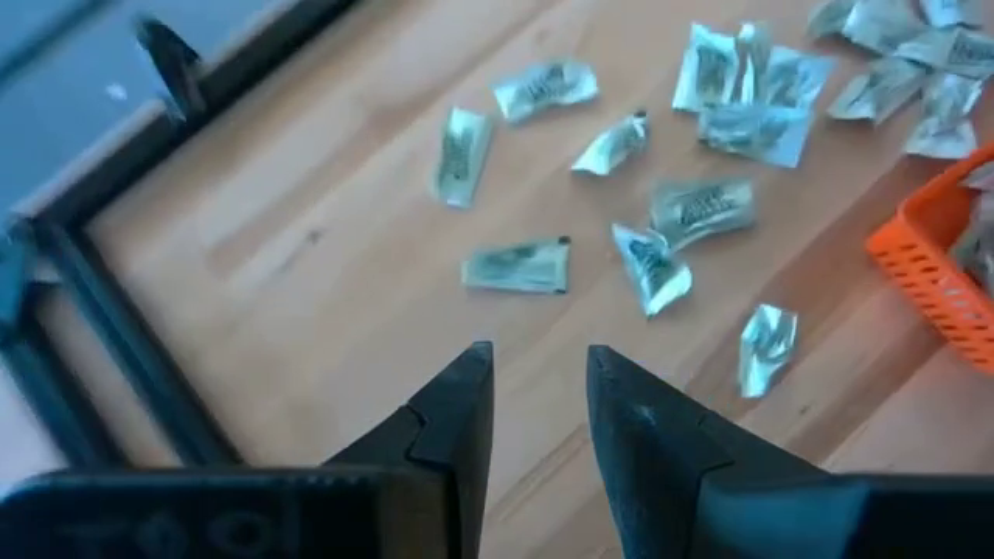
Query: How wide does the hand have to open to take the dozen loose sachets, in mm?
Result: I'd put it at 34 millimetres.
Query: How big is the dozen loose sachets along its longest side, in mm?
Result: 61 millimetres.
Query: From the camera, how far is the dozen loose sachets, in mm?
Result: 294 millimetres or so.
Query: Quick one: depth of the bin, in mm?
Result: Close to 244 millimetres.
